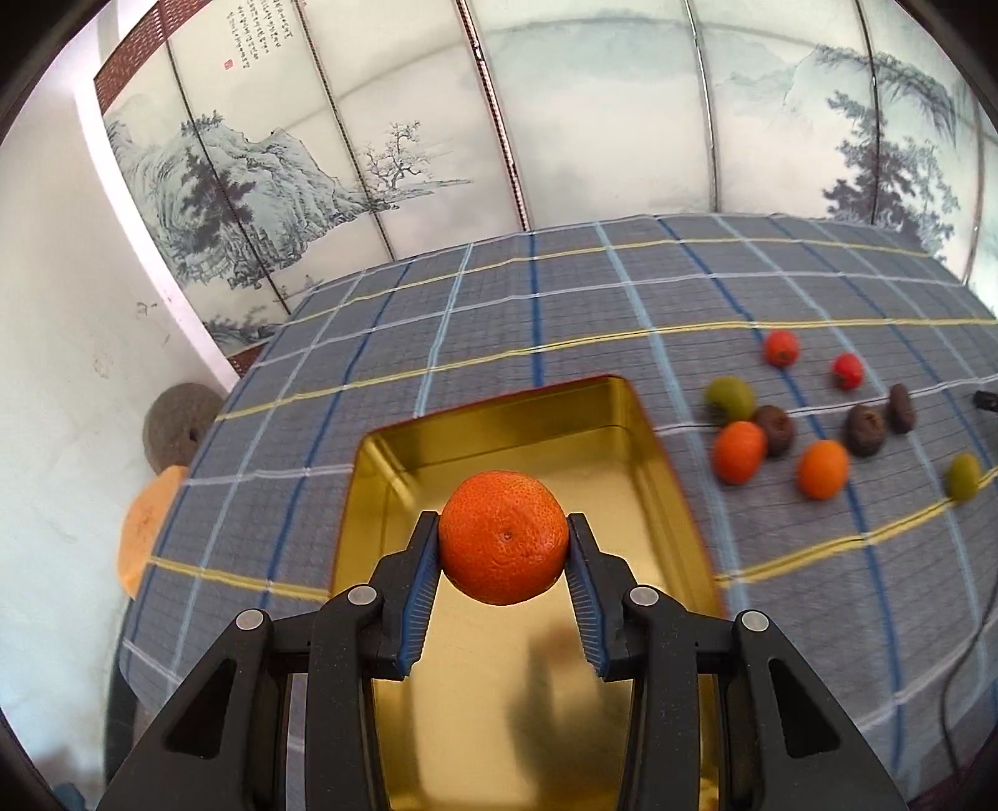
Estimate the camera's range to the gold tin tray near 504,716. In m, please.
0.153

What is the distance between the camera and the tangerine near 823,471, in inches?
6.5

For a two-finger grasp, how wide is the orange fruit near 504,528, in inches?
1.4

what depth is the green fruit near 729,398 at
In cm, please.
21.8

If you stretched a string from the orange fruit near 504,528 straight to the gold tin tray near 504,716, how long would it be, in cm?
13.2

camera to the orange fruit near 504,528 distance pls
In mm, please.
100

